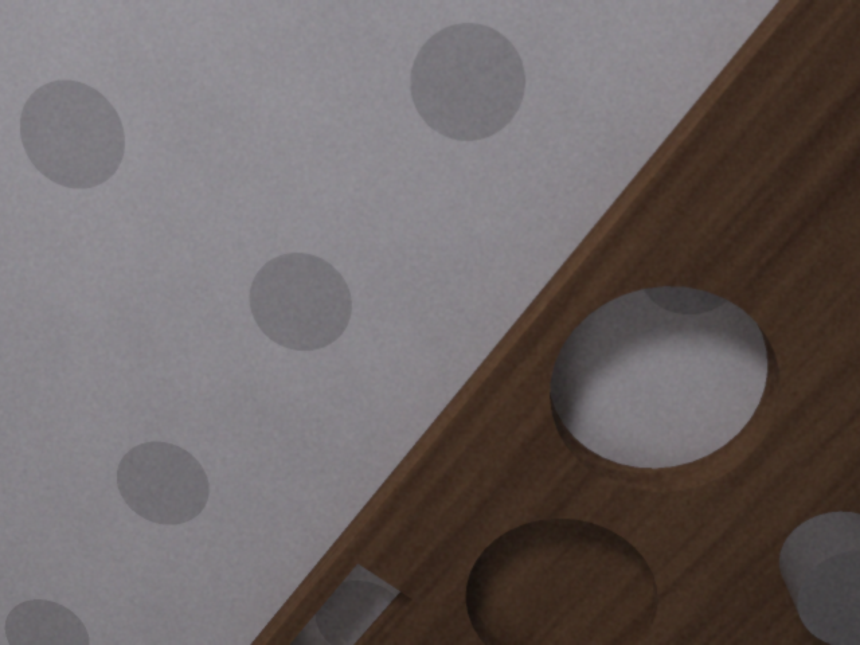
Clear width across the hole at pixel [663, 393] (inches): 1.8
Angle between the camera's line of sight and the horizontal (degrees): 69
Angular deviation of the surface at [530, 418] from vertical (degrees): 90
